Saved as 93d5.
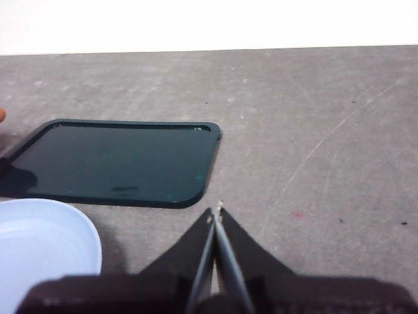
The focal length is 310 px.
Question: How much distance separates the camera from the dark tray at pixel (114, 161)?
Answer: ~37.0 centimetres

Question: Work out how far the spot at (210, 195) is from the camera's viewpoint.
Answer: ~31.8 centimetres

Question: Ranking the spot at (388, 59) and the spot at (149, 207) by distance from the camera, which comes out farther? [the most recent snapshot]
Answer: The spot at (388, 59)

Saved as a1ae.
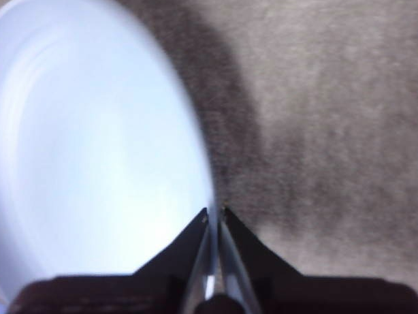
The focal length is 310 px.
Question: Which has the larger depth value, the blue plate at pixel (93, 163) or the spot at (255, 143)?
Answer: The blue plate at pixel (93, 163)

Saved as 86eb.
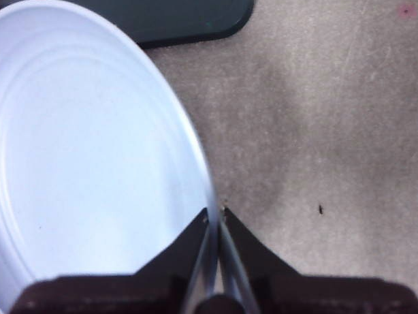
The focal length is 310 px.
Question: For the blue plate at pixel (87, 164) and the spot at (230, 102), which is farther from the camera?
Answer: The spot at (230, 102)

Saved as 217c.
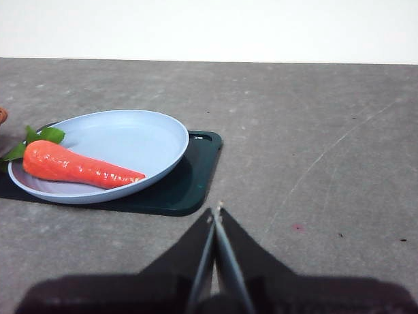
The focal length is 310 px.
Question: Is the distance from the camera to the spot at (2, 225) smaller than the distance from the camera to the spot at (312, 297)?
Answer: No

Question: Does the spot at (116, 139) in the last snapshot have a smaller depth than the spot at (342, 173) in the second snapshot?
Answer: No

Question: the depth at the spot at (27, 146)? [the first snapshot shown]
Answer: ~41.7 centimetres

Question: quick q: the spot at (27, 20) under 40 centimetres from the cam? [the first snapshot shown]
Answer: No

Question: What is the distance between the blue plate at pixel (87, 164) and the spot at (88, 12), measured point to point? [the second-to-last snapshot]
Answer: ~8.0 centimetres

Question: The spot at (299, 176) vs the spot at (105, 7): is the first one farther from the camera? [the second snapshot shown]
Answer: No

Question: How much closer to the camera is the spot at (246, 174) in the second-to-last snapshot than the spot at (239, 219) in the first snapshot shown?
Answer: 8.1 centimetres

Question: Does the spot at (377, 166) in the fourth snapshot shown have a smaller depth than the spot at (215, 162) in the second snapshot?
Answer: No

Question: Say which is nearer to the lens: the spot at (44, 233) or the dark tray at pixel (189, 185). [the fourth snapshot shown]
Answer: The spot at (44, 233)

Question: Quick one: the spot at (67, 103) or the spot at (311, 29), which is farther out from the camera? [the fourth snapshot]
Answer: The spot at (311, 29)

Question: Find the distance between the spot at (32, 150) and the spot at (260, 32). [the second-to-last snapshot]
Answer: ~16.9 centimetres

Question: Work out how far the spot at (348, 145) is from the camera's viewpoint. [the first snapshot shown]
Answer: ~36.8 centimetres

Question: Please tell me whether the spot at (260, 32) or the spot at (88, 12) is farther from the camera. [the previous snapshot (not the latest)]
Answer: The spot at (260, 32)

